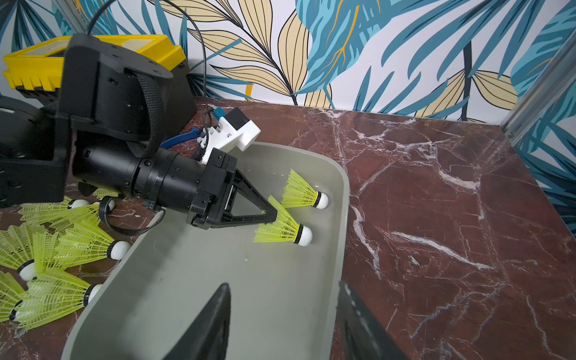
Determine the axial distance between the fingertips and the small neon yellow-green plastic shuttlecock @ (58, 294).
A: 8.4 inches
B: 2.2 inches
C: 16.4 inches
D: 4.3 inches
D
To center the small neon yellow-green plastic shuttlecock @ (58, 294) on the gripper's axis, what sideways and vertical motion is required?
A: right 11.7 inches, then down 6.3 inches
B: left 11.7 inches, then up 6.3 inches
C: right 11.7 inches, then up 6.3 inches
D: left 11.7 inches, then down 6.3 inches
D
